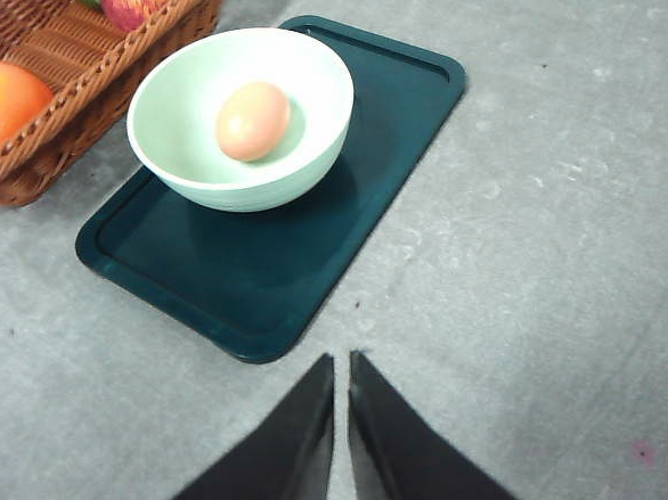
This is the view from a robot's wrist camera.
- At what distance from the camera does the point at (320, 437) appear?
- 9.0 centimeters
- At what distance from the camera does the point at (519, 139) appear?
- 35.2 centimeters
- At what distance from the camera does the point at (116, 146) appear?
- 38.1 centimeters
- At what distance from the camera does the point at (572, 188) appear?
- 32.7 centimeters
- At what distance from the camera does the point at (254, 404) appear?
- 27.5 centimeters
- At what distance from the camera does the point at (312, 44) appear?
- 33.2 centimeters
